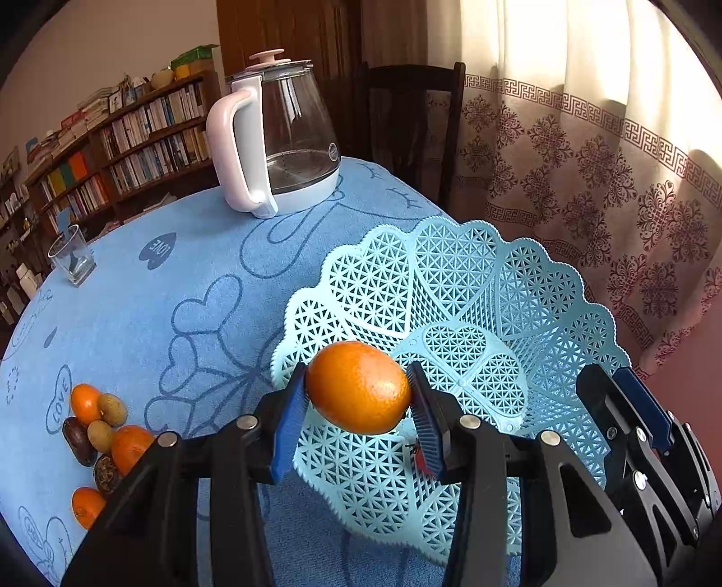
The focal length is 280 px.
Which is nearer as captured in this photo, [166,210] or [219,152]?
[219,152]

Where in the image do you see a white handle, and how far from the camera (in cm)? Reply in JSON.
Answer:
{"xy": [221, 151], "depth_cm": 20.9}

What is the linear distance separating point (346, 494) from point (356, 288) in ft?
0.423

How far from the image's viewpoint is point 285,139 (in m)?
0.277

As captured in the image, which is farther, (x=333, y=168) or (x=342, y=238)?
(x=333, y=168)

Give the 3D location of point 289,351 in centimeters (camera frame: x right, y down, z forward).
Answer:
(-3.6, 2.8, 13.9)

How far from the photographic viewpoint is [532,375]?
0.546 ft

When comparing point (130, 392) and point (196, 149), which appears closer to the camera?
point (130, 392)

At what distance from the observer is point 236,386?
6.86 inches

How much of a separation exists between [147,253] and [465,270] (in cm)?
37.8

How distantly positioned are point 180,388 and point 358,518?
0.529 feet

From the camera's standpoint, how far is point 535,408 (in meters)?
0.149

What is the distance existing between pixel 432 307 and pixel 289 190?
21.4 cm

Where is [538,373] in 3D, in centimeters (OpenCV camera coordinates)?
(13.0, 5.4, 16.5)

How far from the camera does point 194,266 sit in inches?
10.35

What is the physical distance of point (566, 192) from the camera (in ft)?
1.701

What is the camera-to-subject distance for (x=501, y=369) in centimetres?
17.4

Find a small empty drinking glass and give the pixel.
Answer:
[71, 255]

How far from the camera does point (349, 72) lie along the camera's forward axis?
1258 millimetres
